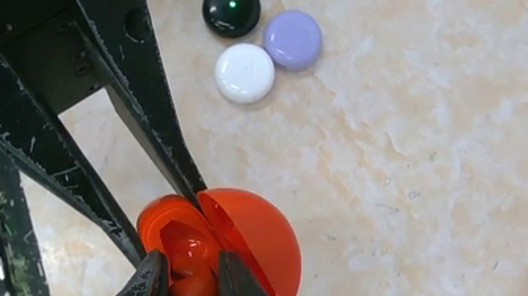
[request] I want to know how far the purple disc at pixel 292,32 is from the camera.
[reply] The purple disc at pixel 292,32 sits about 42.0 centimeters away.
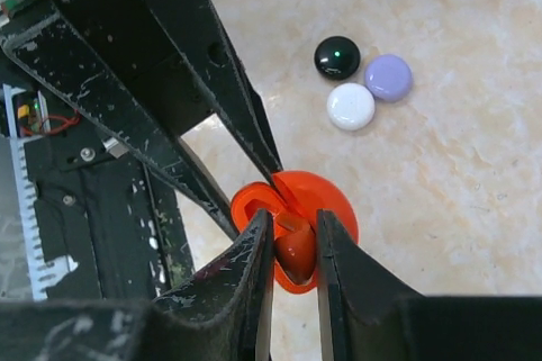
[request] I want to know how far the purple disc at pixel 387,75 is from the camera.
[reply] The purple disc at pixel 387,75 sits about 45.1 centimeters away.
